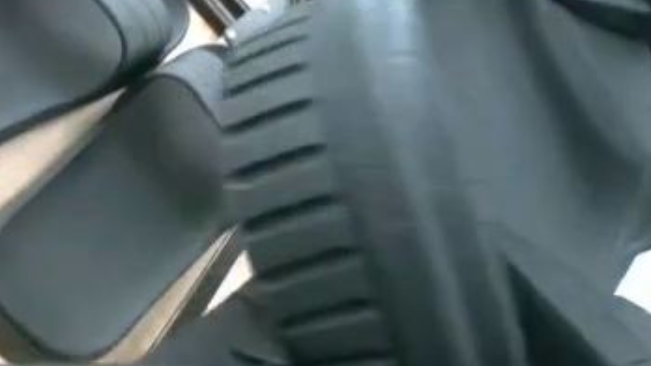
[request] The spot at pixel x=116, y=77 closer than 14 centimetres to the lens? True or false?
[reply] False
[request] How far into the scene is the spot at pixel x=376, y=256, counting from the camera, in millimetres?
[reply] 71 millimetres
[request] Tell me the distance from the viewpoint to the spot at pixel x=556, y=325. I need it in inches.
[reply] 2.7 inches
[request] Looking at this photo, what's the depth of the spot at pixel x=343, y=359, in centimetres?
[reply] 7.2 centimetres
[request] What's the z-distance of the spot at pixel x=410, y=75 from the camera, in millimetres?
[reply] 79 millimetres
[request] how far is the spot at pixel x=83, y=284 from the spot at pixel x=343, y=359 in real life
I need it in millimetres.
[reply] 229 millimetres
